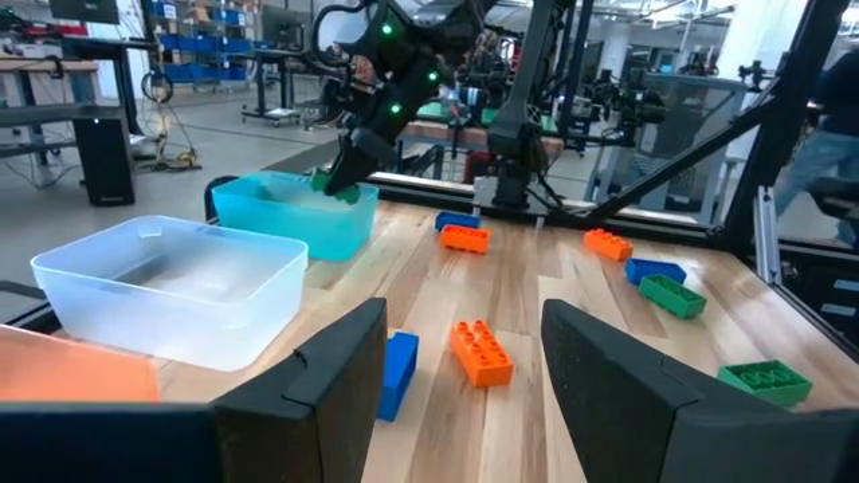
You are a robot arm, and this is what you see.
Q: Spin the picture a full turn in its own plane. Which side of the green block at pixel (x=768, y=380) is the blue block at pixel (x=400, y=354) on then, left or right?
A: left
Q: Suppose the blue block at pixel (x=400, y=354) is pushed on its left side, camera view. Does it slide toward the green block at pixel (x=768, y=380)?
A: yes
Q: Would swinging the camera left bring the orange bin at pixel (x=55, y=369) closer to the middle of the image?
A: yes
